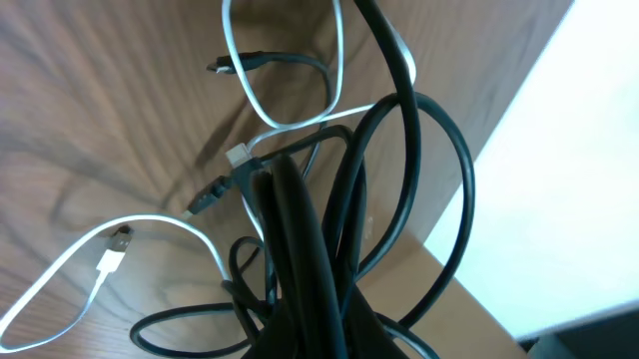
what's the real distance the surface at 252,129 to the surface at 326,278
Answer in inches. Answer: Best guess: 6.8 in.
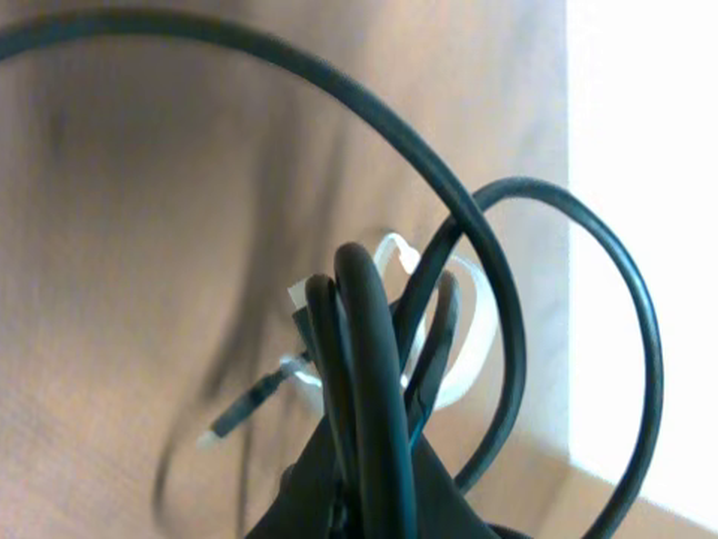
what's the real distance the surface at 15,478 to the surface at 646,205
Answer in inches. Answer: Best guess: 21.6 in.
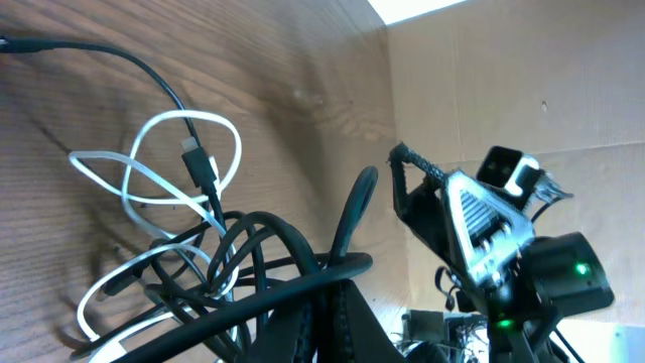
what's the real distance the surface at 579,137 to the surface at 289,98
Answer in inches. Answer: Best guess: 28.6 in.
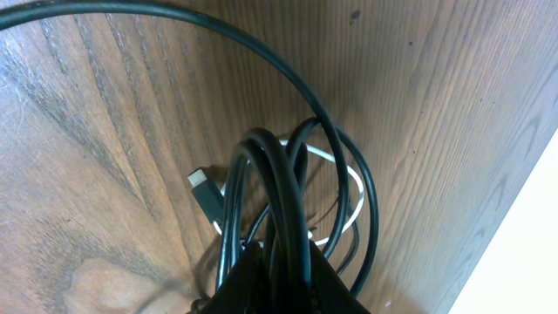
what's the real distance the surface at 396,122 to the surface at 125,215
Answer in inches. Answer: Best guess: 7.2 in.
